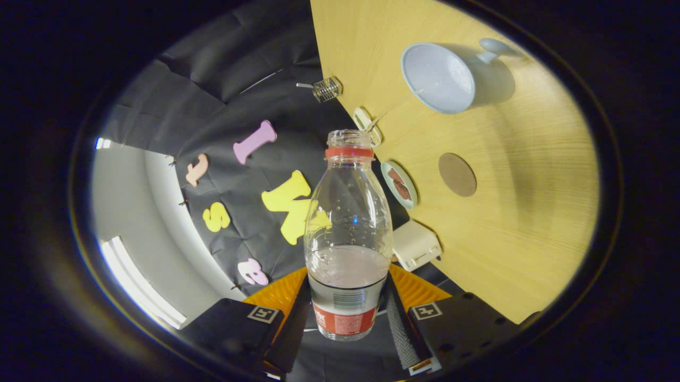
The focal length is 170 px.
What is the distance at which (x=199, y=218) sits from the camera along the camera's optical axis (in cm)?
98.9

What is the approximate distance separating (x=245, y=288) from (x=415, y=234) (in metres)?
1.30

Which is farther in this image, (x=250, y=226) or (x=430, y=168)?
(x=250, y=226)

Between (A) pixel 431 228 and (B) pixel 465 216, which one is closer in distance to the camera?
(B) pixel 465 216

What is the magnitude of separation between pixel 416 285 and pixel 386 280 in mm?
25

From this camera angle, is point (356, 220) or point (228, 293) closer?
point (356, 220)

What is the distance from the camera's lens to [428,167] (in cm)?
41.3

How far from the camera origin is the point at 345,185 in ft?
0.33

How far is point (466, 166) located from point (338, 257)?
313 millimetres

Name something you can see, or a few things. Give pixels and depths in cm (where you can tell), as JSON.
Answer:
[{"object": "small dish", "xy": [399, 184]}, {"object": "bottle", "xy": [348, 234], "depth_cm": 9.7}, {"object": "round coaster", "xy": [457, 175], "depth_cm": 31.2}, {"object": "cup", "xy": [441, 77]}, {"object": "table", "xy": [531, 239]}]

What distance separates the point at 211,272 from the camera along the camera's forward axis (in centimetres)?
114.0

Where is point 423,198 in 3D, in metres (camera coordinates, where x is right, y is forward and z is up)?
(0.267, 0.550, -0.004)

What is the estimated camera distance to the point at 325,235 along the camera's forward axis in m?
0.10

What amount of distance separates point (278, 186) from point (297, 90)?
2.116 feet

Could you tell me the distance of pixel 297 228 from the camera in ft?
2.87

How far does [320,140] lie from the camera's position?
2.634 feet

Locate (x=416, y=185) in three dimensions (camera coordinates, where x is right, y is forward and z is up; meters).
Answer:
(0.238, 0.546, 0.047)

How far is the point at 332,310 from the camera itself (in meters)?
0.10
